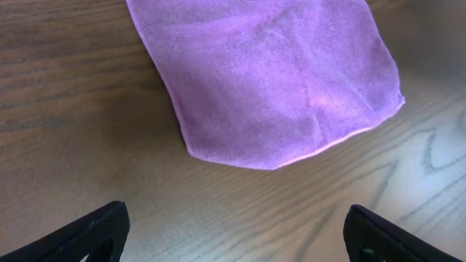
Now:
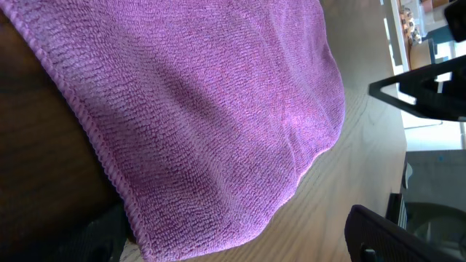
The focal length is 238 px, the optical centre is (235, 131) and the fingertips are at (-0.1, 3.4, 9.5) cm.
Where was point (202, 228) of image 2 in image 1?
[218, 146]
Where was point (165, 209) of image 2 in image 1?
[201, 134]
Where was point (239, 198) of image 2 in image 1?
[252, 139]
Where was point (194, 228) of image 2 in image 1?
[214, 145]
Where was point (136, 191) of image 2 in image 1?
[187, 123]
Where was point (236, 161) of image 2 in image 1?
[256, 121]
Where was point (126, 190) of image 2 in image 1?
[182, 121]
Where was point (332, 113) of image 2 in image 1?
[375, 96]
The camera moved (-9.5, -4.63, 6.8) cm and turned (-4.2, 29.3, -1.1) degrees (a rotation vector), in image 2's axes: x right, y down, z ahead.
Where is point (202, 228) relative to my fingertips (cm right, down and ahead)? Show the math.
Same point in image 1: (218, 146)
Lens distortion: small
With the camera's turn undone = (218, 146) rotated by (4.2, -29.3, 1.1) degrees = (78, 128)
Parallax in x = 78 − 202 = -124 px
Pixels from centre = 78 − 235 = -157 px
Depth = (focal length × move right − pixels from centre × move ahead) ÷ parallax = (238 × (-9.5) − (-157) × 6.8) ÷ (-124) = (-2261 − (-1067.6)) ÷ (-124) = -1193.4 ÷ (-124) = 9.6 cm
Right of the camera = (x − centre x) × depth ÷ focal length = (202 − 235) × 9.6 ÷ 238 = -1.3 cm
Down from the camera = (y − centre y) × depth ÷ focal length = (228 − 131) × 9.6 ÷ 238 = 3.9 cm
Offset = (right, down, depth) − fingertips = (-1.3, 3.9, 9.6) − (-0.1, 3.4, 9.5) = (-1.2, 0.5, 0.1) cm
Between the fingers? yes
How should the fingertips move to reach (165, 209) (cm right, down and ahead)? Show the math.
Same point in image 1: (201, 134)
Lens distortion: small
With the camera's turn undone = (201, 134) rotated by (4.2, -29.3, 1.1) degrees = (53, 112)
Parallax in x = 53 − 165 = -112 px
Pixels from centre = 53 − 235 = -182 px
Depth = (focal length × move right − pixels from centre × move ahead) ÷ parallax = (238 × (-9.5) − (-182) × 6.8) ÷ (-112) = (-2261 − (-1237.6)) ÷ (-112) = -1023.4 ÷ (-112) = 9.1 cm
Right of the camera = (x − centre x) × depth ÷ focal length = (165 − 235) × 9.1 ÷ 238 = -2.7 cm
Down from the camera = (y − centre y) × depth ÷ focal length = (209 − 131) × 9.1 ÷ 238 = 3.0 cm
Offset = (right, down, depth) − fingertips = (-2.7, 3.0, 9.1) − (-0.1, 3.4, 9.5) = (-2.6, -0.4, -0.4) cm
Between the fingers? maybe
